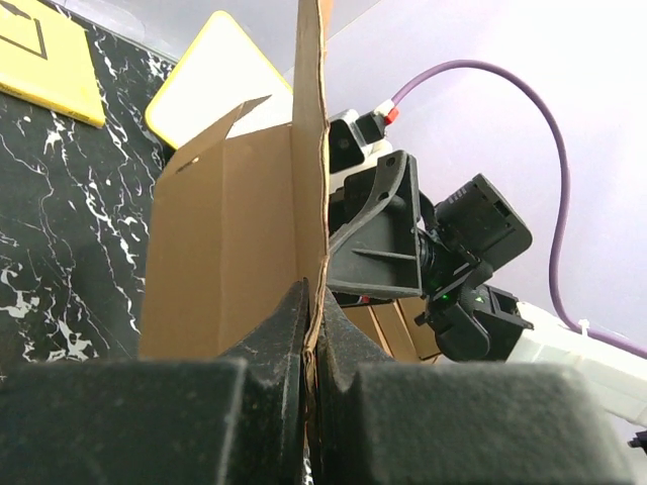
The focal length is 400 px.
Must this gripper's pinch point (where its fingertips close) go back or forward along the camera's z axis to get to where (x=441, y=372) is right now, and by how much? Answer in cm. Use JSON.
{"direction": "back", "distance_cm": 11.6}

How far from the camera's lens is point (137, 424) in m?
0.03

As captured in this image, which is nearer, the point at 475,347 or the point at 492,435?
the point at 492,435

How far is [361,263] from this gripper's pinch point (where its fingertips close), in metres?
0.09

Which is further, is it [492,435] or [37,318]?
[37,318]

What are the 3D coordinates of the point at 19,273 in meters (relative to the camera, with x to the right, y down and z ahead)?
(-0.236, 0.022, 0.311)

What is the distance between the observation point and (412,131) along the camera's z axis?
0.75m

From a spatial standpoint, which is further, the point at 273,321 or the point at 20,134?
the point at 20,134

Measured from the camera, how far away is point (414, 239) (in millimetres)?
247

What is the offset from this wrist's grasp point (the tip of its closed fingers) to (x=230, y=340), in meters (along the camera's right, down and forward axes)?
(-0.035, 0.022, 0.023)

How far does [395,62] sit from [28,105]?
2.035ft

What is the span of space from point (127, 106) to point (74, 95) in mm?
91

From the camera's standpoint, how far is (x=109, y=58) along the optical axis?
52.8cm

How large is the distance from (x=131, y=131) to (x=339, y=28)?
516 mm

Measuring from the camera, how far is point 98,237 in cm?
38.7

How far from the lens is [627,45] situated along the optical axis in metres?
0.60

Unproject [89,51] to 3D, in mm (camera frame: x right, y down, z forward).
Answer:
(-290, -249, 501)

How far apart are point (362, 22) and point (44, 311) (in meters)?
0.76

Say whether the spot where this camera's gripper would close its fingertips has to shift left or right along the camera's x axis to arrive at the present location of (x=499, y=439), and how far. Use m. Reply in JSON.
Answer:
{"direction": "right", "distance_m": 0.016}

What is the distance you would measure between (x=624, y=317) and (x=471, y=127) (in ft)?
1.28

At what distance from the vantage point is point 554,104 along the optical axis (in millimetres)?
642

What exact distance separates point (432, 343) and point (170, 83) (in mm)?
479

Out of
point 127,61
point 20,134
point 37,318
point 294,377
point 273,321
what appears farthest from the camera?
point 127,61

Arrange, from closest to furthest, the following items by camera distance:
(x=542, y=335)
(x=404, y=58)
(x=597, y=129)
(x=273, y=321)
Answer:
(x=273, y=321) → (x=542, y=335) → (x=597, y=129) → (x=404, y=58)

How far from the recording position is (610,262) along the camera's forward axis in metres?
0.61

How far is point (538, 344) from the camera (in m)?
0.33

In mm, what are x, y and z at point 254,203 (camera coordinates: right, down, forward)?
(-30, -20, 190)
